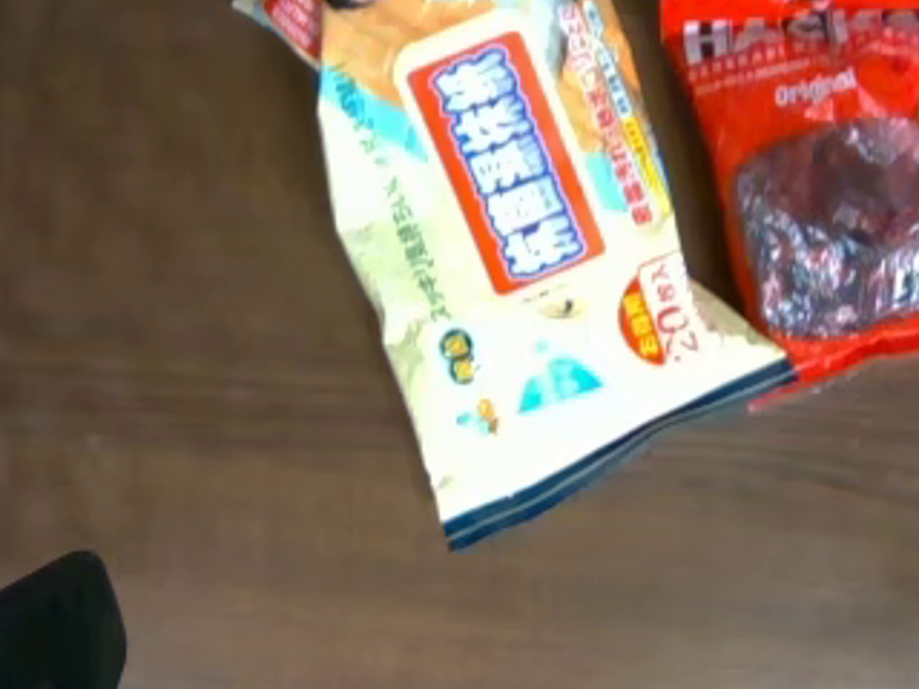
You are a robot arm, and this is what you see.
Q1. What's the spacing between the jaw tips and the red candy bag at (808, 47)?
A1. It's 27.7 centimeters.

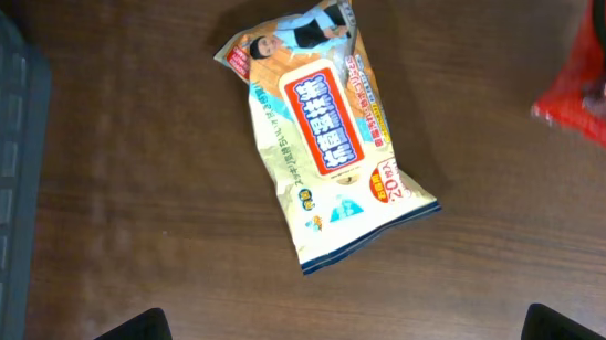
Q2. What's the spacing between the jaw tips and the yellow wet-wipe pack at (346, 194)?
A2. It's 22.8 centimeters.

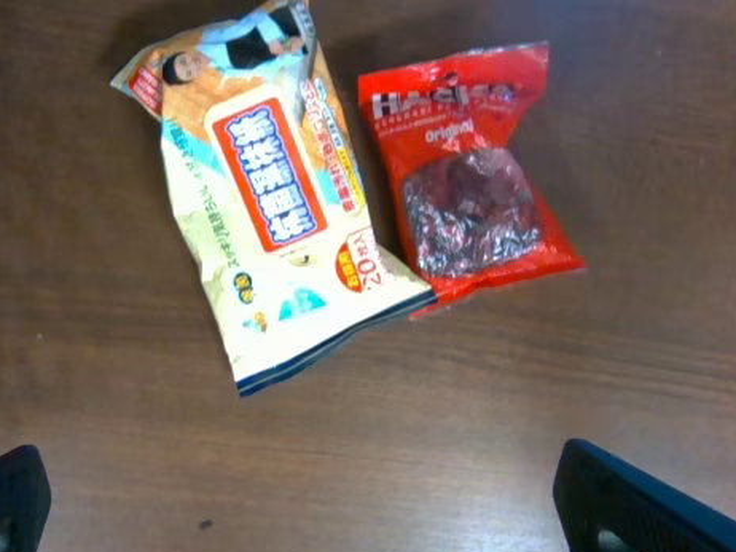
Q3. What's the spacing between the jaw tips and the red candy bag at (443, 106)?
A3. It's 28.5 centimeters.

